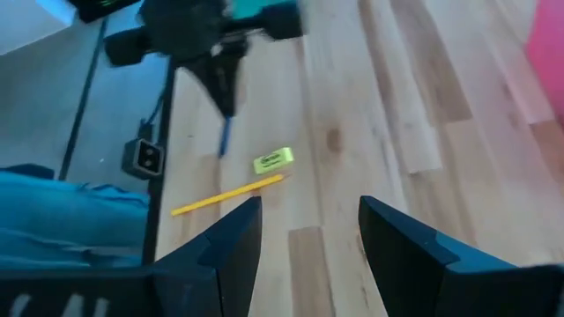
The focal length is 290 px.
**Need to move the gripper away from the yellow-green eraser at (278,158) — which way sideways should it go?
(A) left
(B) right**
(B) right

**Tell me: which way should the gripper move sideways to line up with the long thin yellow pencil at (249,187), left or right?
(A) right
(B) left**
(B) left

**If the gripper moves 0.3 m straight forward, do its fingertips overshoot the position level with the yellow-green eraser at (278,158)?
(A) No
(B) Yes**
(B) Yes

